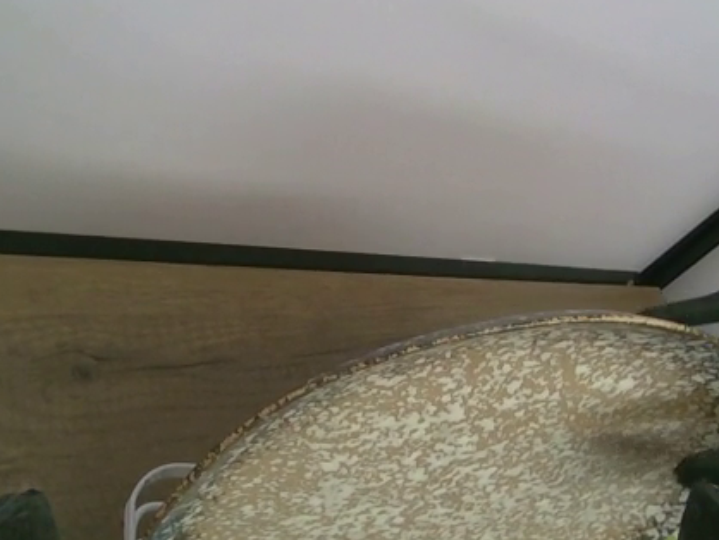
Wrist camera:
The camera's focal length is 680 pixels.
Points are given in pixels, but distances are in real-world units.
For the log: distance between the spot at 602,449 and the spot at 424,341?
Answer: About 14.2 cm apart.
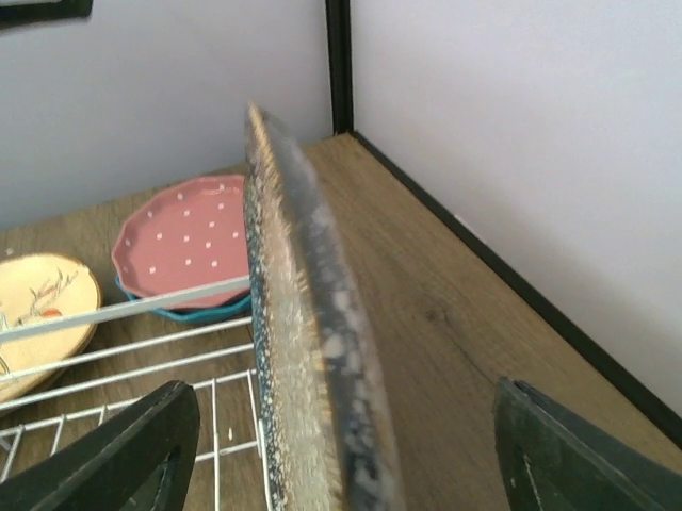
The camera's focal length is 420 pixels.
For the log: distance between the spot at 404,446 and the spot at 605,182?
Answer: About 26.9 cm apart.
